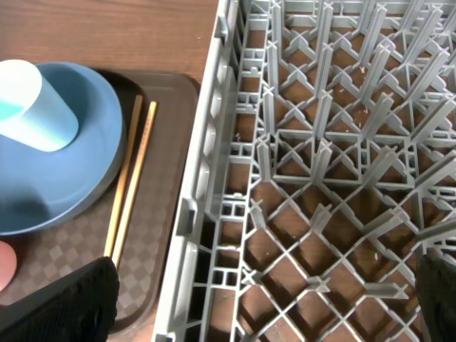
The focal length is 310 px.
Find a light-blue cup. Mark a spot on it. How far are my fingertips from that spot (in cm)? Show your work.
Where the fingertips would meet: pixel (259, 282), depth ≈ 9.5 cm
Light-blue cup: pixel (12, 104), depth ≈ 33.0 cm
Ahead = object depth - fingertip depth = 33.0 - 9.5 = 23.5 cm
Right of the fingertips ≈ -26.8 cm
Down from the fingertips ≈ -10.6 cm
Straight-line distance = √(ahead² + right² + down²) = √(23.5² + (-26.8)² + (-10.6)²) = 37.2 cm
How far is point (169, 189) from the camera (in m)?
0.343
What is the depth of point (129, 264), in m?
0.316
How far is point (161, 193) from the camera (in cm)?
34.2
